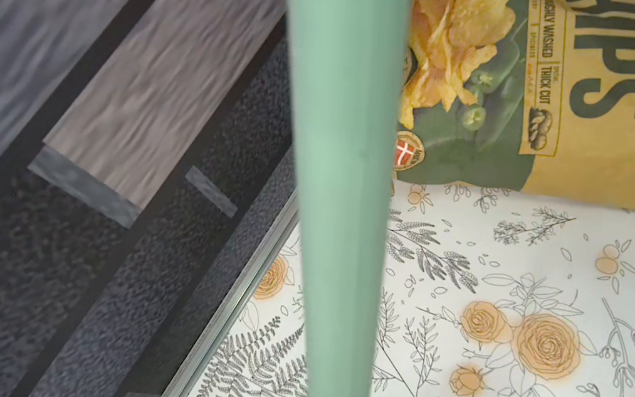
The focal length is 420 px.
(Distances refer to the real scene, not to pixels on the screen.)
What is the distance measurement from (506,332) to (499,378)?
0.028 meters

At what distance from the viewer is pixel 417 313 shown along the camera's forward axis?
300 millimetres

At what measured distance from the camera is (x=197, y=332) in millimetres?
395

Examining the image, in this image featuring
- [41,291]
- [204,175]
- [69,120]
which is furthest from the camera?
[204,175]

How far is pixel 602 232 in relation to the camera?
283 mm

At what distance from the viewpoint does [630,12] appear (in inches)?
10.03

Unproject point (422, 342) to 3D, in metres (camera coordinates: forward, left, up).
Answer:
(0.290, -0.074, -0.095)

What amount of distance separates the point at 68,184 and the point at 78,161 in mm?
13

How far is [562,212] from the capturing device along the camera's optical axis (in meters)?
0.297

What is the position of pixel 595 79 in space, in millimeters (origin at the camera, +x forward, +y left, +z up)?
(249, -165, 65)

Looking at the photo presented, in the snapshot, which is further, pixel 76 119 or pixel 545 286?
pixel 545 286

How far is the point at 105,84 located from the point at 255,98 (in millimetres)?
123

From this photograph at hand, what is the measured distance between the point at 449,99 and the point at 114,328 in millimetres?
280

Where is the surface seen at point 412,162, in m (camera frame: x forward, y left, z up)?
(0.284, -0.064, 0.022)

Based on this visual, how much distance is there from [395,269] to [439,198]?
64mm

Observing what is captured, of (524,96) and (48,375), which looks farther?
(48,375)

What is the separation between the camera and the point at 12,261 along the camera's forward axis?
0.780 ft

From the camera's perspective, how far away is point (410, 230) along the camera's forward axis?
329 millimetres

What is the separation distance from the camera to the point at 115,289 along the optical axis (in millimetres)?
301

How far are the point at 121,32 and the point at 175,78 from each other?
4.4cm

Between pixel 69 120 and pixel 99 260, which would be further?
pixel 99 260

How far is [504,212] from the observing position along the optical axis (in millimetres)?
311

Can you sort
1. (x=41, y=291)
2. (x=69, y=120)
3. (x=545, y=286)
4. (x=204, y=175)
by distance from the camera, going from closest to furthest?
(x=69, y=120) → (x=41, y=291) → (x=545, y=286) → (x=204, y=175)
